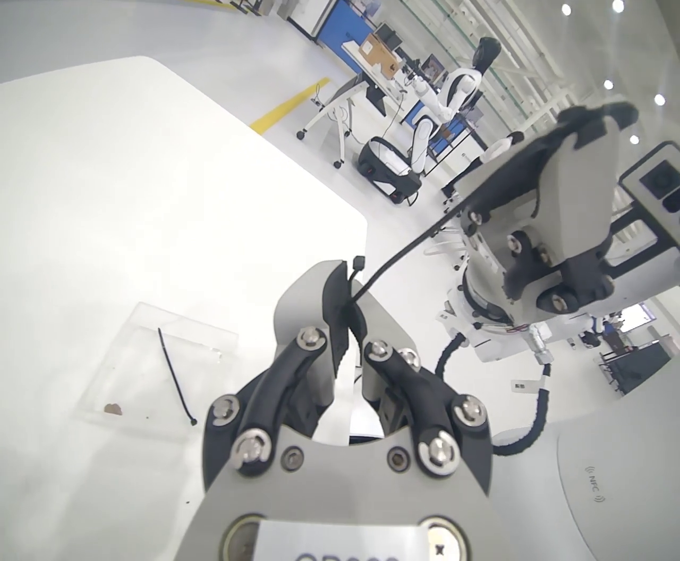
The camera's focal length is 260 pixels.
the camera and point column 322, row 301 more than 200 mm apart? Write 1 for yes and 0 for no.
0
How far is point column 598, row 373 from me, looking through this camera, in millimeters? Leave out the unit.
3797
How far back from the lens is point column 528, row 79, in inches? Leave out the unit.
171.0
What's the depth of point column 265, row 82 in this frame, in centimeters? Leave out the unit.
250.8
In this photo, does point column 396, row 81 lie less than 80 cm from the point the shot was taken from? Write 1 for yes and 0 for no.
0
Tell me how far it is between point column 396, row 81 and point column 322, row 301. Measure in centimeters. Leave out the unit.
240.6
